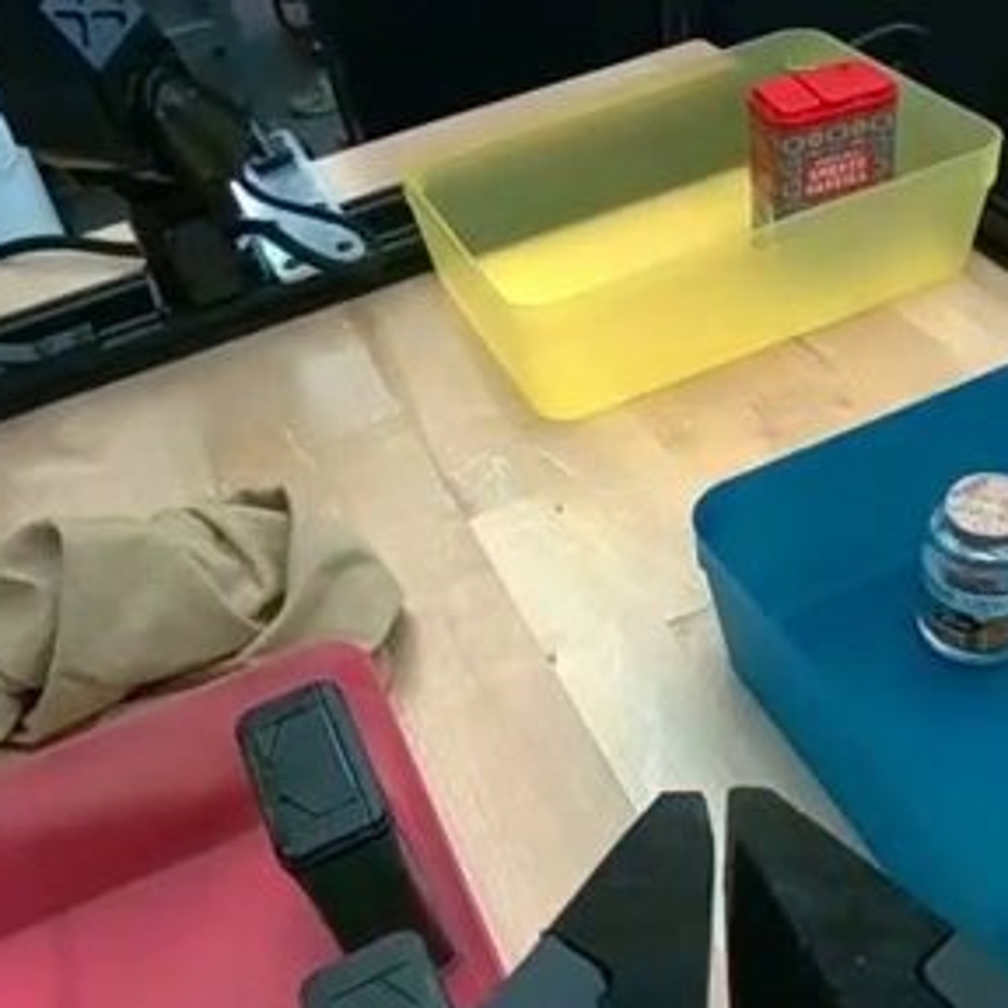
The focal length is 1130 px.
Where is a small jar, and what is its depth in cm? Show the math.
Location: (988, 572)
Endpoints: (970, 664), (995, 474)
Size in pixels = sqrt((995 - 970)**2 + (664 - 474)**2) = 192 px
Actual size ~ 6.6 cm
Depth = focal length * actual size / size in pixels = 1130 * 6.6 / 192 = 38.8 cm
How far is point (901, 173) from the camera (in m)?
0.556
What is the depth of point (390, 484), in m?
0.509
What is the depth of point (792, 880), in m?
0.083
